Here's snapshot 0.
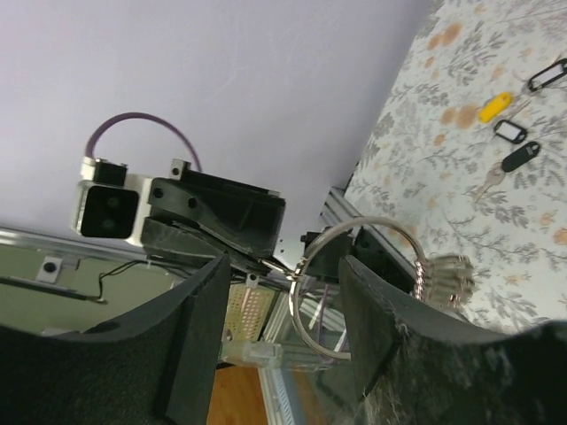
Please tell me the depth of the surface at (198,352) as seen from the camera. Around 0.094 metres.
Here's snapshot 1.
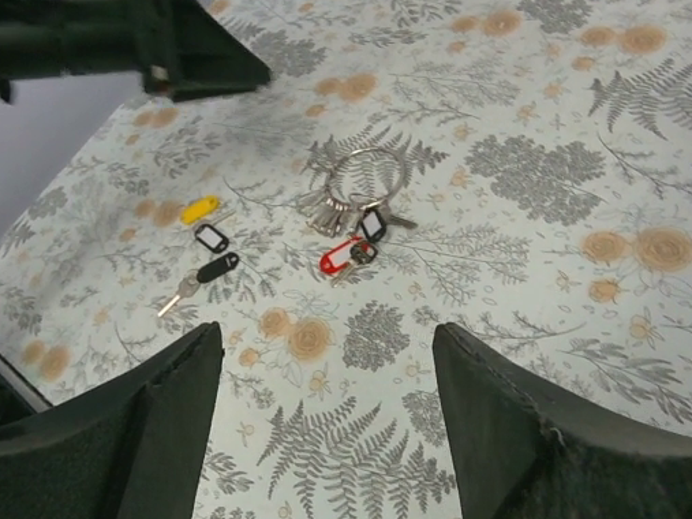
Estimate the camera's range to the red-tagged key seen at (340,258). Around 0.494 metres.
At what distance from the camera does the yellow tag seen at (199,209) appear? Around 0.592 metres.
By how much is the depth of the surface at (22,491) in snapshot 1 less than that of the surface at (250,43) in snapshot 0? 0.630 metres.
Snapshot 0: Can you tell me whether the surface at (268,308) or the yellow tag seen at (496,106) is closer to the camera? The yellow tag seen at (496,106).
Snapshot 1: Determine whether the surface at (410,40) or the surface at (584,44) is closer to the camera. The surface at (584,44).
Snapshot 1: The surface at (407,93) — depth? Around 0.585 metres.
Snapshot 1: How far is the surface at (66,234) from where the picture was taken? Around 0.657 metres.
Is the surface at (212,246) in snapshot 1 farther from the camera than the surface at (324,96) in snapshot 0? No.
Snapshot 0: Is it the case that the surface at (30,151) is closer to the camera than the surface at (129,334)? No.
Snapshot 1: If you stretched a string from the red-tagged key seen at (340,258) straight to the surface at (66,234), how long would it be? Around 0.383 metres.
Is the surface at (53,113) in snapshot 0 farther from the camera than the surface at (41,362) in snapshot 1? Yes.
